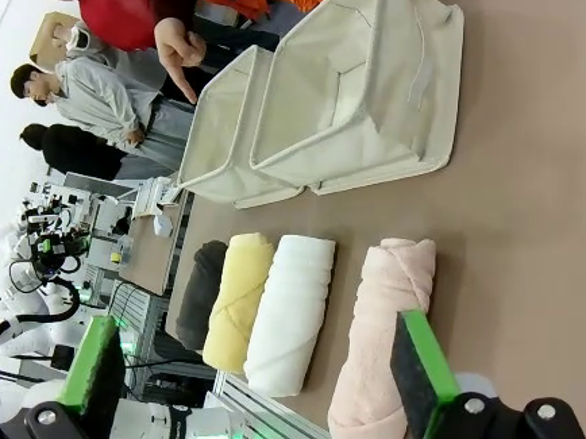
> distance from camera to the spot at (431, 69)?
I'd say 20.4 inches.
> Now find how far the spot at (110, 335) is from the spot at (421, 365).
The distance is about 3.2 inches.
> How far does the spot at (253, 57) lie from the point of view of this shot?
Looks like 30.1 inches.
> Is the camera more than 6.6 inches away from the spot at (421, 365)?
No.
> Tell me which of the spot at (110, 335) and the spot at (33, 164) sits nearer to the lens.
The spot at (110, 335) is closer.
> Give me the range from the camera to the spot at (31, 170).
Close to 187.7 inches.
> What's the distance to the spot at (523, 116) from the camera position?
17.3 inches, roughly.
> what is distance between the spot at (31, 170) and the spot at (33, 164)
The distance is about 3.1 inches.
